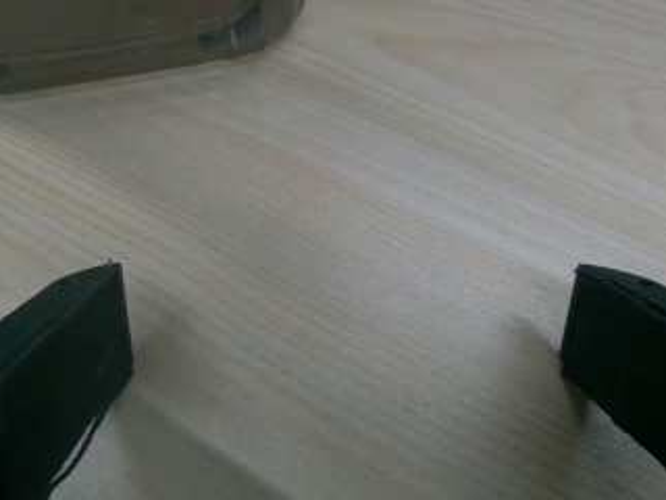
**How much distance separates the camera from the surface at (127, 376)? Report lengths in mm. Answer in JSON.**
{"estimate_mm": 87}

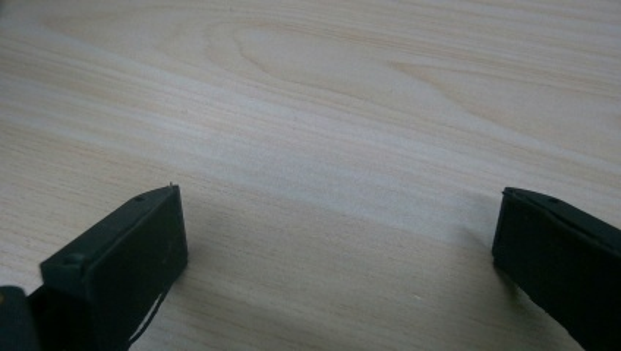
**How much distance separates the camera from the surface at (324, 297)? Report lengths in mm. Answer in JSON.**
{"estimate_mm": 92}

